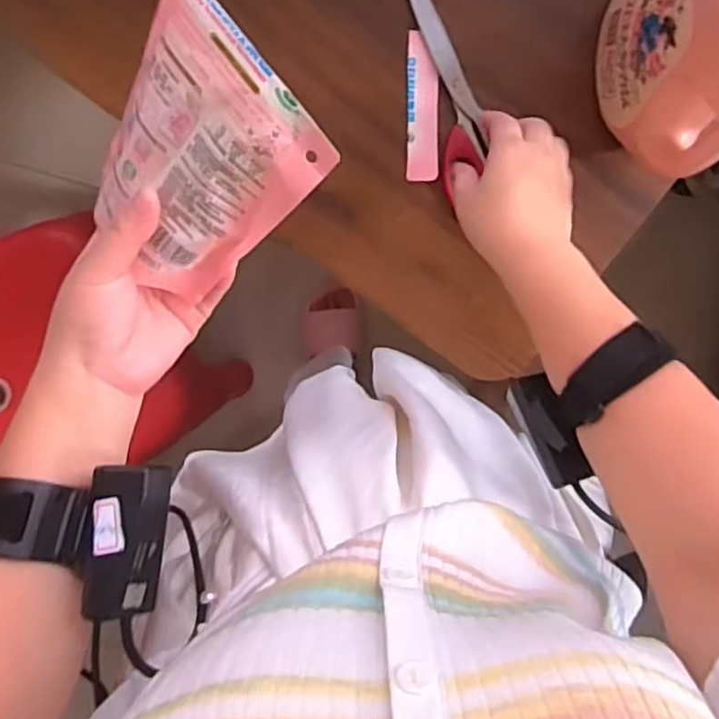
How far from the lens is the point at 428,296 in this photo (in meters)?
0.543

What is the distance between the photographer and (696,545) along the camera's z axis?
31.4 cm

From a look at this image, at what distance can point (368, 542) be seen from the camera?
1.016 feet

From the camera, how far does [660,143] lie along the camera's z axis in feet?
1.469

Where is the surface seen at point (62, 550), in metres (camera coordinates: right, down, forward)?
(-0.141, 0.090, 0.340)

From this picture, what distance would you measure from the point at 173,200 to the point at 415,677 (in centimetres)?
23.7

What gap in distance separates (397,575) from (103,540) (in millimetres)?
143

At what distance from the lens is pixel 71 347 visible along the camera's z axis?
1.167ft

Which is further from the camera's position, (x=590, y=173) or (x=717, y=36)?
(x=590, y=173)

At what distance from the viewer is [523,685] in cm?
21.7

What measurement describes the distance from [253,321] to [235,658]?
4.568 ft

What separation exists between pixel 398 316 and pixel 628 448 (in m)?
0.247

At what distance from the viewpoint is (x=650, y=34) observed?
0.415 metres

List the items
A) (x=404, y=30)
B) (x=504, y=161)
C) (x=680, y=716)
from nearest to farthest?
1. (x=680, y=716)
2. (x=504, y=161)
3. (x=404, y=30)

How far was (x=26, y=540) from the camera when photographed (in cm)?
33.3

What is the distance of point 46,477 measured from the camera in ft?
1.138

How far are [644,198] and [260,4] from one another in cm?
34.2

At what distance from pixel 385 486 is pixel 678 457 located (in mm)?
159

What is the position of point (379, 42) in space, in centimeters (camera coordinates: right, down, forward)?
(1.6, -24.8, 51.6)

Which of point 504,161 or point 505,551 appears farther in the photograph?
point 504,161

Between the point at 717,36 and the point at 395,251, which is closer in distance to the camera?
the point at 717,36

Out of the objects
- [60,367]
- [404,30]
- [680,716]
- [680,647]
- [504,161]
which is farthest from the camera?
[404,30]

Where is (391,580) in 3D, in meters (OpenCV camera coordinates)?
(0.013, 0.087, 0.277)
